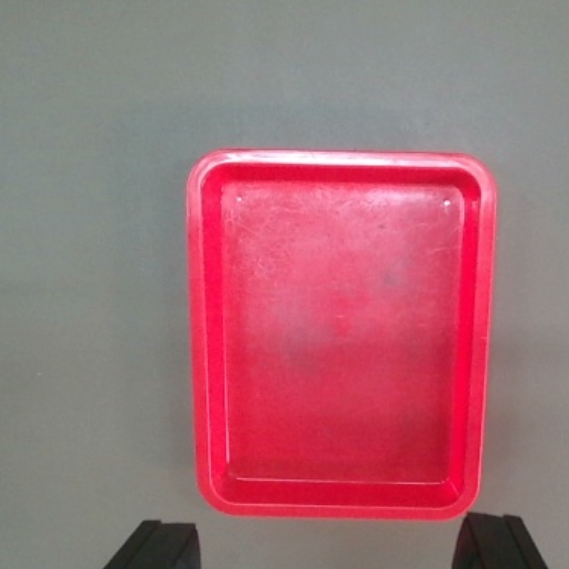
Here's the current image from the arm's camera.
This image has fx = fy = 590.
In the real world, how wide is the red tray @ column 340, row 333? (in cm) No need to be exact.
27
